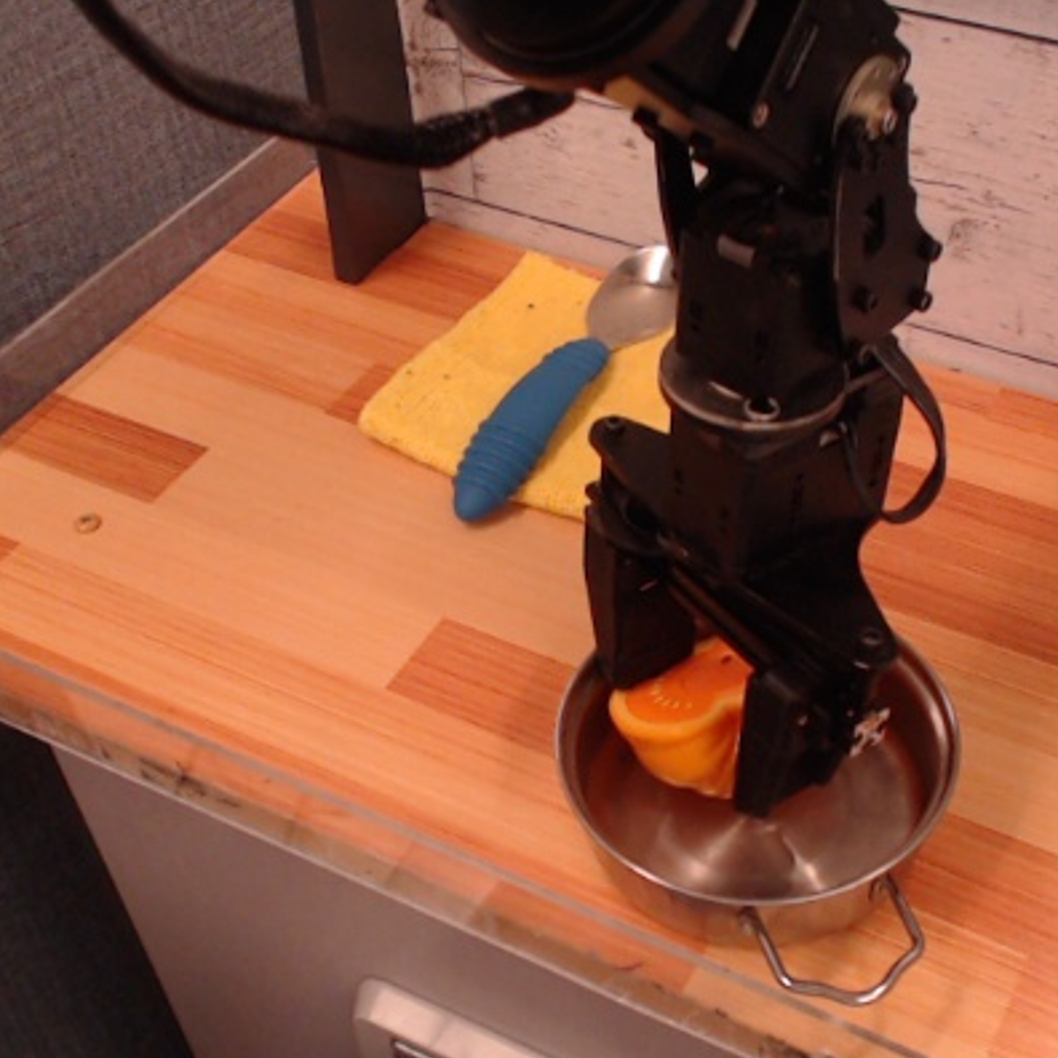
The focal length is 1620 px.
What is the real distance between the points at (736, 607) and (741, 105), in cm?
14.2
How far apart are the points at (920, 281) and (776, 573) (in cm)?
7.1
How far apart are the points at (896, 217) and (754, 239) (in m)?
0.03
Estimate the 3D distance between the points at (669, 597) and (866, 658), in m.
0.09
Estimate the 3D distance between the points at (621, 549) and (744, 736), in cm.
5.6
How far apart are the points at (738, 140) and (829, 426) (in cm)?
9.4
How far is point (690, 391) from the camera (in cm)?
33.2
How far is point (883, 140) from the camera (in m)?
0.29
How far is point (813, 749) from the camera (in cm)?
38.9
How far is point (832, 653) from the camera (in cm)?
34.5
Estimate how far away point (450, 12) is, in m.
0.24
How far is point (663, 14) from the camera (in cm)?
22.1
